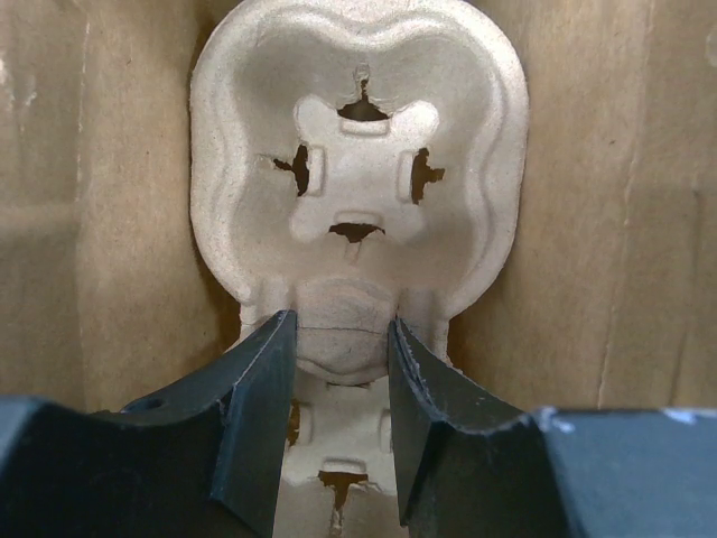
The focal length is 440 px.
How much farther from the viewer is the surface at (424, 219) than the surface at (550, 131)?
26 mm
How much farther from the viewer is the surface at (331, 401) than the surface at (542, 76)?
30 mm
Camera distance of the surface at (370, 469)?
168 mm
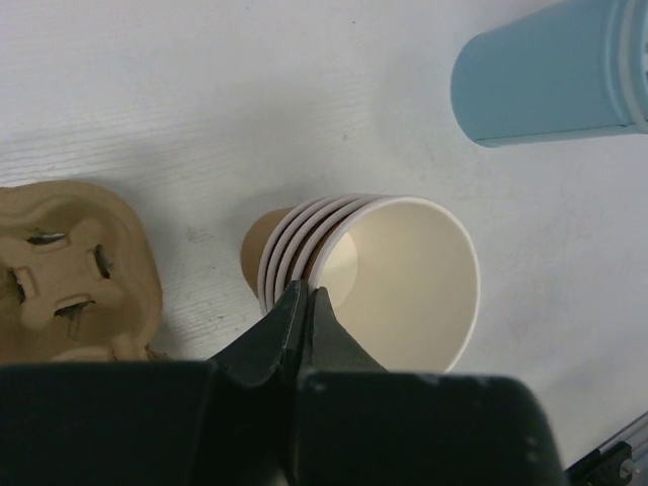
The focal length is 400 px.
How much farther from the viewer is the surface at (398, 58) than the surface at (27, 350)?
112 mm
How much farther from the viewer is the surface at (421, 44) than the surface at (222, 37)?
63 mm
Camera distance of the surface at (548, 255)?
446 mm
